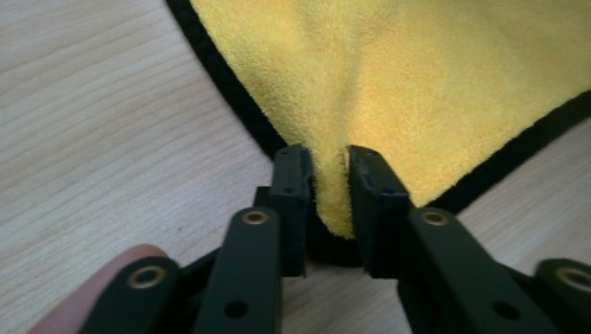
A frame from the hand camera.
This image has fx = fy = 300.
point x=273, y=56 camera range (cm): 11.6
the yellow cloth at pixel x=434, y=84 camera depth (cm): 12.4
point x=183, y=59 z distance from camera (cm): 13.3
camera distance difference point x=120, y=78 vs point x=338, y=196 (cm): 2.9
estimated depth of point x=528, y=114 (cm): 12.4
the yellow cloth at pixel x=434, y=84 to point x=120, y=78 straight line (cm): 13.1
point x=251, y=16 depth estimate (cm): 12.9
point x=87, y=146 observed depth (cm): 11.5
